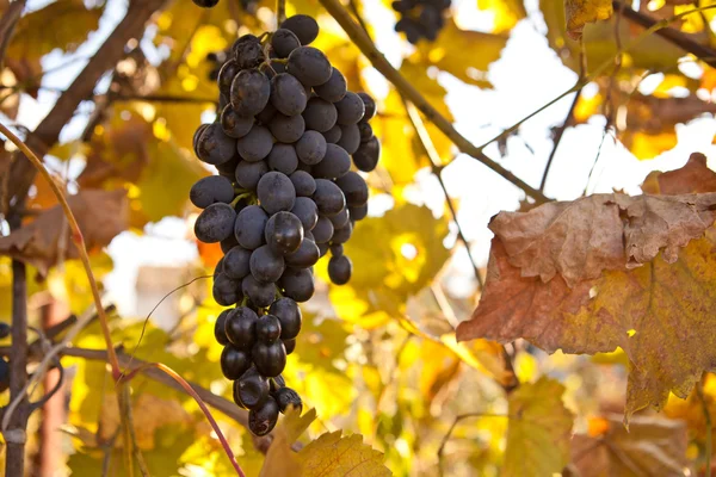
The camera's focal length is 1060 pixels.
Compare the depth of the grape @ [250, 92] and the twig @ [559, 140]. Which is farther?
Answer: The twig
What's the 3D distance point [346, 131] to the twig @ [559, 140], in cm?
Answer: 21.5 cm
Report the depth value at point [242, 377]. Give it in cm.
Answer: 43.9 cm
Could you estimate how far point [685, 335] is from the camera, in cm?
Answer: 50.4 cm
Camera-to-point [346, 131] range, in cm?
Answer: 50.2 cm
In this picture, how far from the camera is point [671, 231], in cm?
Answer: 49.0 cm
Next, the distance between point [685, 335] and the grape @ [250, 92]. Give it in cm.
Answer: 23.6 cm
